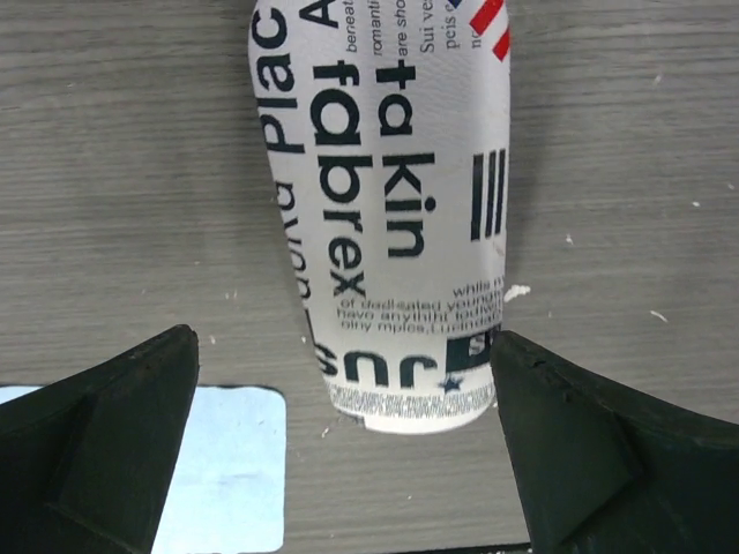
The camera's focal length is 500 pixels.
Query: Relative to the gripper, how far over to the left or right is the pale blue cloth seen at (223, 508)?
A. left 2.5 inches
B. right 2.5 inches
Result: A
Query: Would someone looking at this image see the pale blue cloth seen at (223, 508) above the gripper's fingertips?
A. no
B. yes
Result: A
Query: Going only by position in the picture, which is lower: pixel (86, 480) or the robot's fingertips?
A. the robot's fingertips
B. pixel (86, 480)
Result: B
